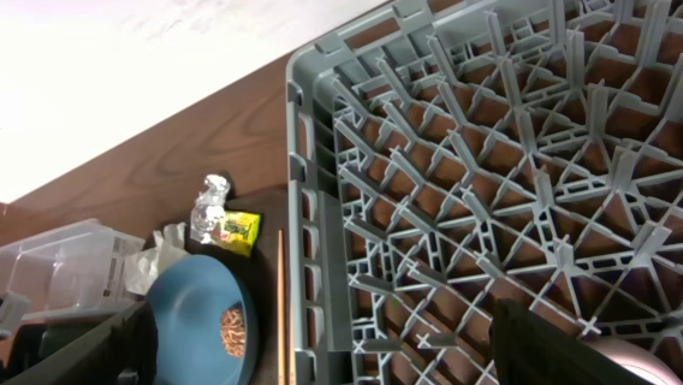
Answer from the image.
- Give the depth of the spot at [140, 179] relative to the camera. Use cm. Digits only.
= 70.2
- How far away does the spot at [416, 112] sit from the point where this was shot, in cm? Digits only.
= 44.8
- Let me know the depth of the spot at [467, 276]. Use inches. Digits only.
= 14.4
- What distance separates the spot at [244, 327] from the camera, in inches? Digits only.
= 16.5
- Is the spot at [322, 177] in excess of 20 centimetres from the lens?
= Yes
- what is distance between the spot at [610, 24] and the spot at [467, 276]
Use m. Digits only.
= 0.273
